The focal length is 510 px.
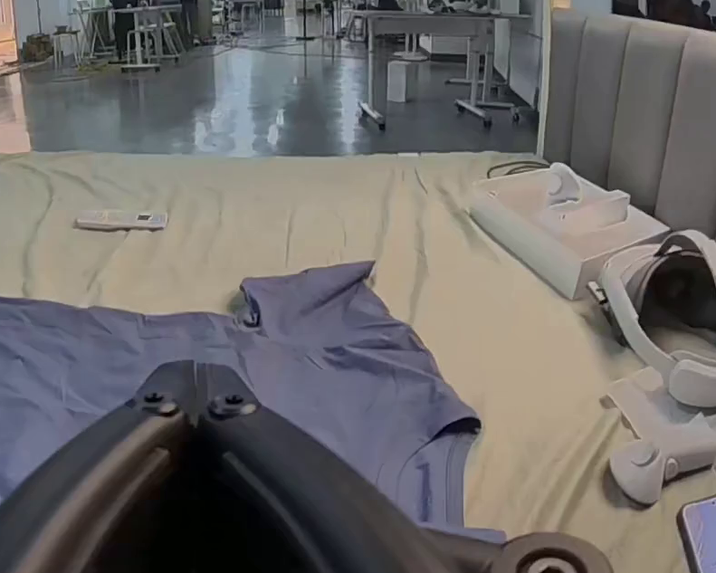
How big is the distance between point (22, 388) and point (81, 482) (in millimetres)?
489

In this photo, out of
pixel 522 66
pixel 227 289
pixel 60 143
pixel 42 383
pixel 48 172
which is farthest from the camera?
pixel 522 66

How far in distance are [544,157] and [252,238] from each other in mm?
771

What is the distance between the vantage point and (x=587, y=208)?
2.478ft

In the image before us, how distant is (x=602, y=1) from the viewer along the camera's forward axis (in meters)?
2.352

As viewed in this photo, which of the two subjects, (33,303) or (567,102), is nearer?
(33,303)

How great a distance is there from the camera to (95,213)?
821 mm

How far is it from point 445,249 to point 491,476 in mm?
417

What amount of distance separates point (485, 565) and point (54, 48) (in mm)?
7315

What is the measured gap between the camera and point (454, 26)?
3.116 meters

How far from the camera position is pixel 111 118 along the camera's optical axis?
3296 millimetres

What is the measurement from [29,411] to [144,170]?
741mm

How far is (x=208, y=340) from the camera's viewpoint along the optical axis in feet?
1.862

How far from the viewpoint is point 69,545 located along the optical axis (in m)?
0.057

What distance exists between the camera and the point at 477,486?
1.464ft

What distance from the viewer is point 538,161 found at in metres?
1.177

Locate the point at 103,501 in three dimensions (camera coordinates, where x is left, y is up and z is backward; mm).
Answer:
(34, -34, -67)

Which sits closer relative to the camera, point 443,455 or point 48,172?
point 443,455

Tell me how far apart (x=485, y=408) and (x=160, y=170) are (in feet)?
2.786

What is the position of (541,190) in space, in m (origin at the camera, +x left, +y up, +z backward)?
(-0.316, 0.143, -0.849)

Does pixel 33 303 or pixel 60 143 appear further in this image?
pixel 60 143

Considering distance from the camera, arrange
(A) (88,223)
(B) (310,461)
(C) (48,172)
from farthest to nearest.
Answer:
(C) (48,172) → (A) (88,223) → (B) (310,461)

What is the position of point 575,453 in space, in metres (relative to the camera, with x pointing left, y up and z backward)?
(-0.216, -0.166, -0.478)
